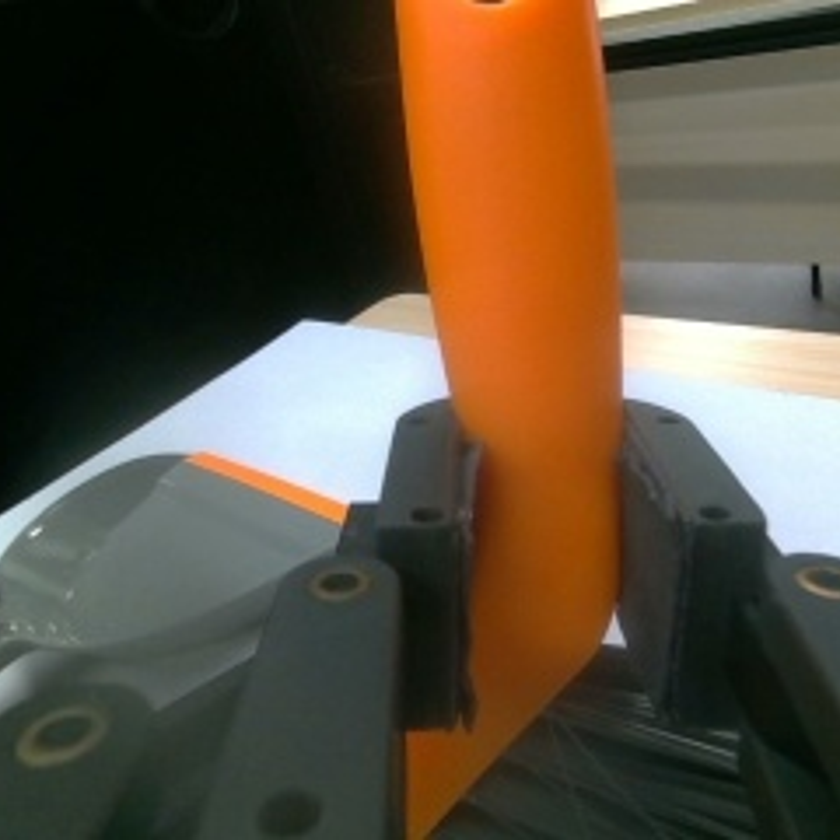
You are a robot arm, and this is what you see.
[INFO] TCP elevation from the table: 0.165 m
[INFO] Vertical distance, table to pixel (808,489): 0.000 m
